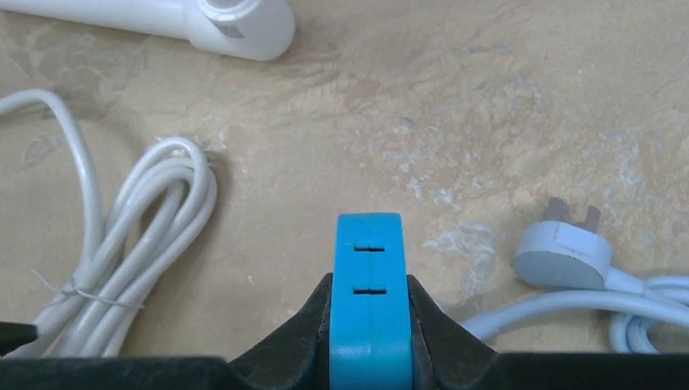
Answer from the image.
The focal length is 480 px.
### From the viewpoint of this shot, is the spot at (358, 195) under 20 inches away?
yes

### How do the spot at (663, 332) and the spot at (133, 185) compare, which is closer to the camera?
spot at (663, 332)

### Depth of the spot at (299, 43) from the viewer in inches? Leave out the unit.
9.9

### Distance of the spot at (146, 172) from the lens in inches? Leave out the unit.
9.2

